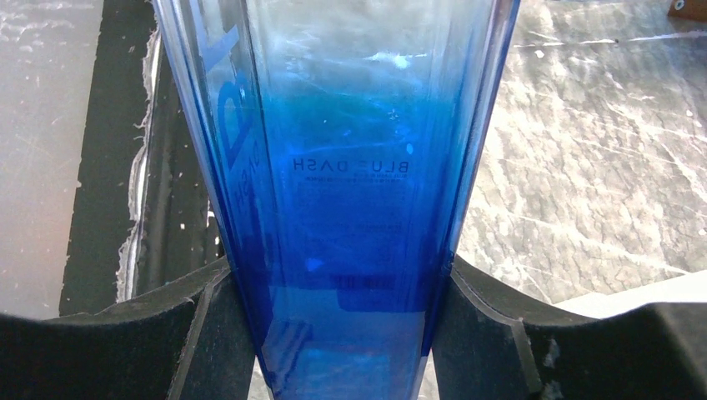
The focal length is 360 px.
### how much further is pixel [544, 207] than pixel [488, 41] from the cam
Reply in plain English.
Depth difference is 20.5 cm.

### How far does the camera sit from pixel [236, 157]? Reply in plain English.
7.4 cm or so.

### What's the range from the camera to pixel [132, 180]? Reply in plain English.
It's roughly 27.9 cm from the lens.

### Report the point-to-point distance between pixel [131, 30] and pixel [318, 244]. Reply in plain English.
They're about 33.6 cm apart.

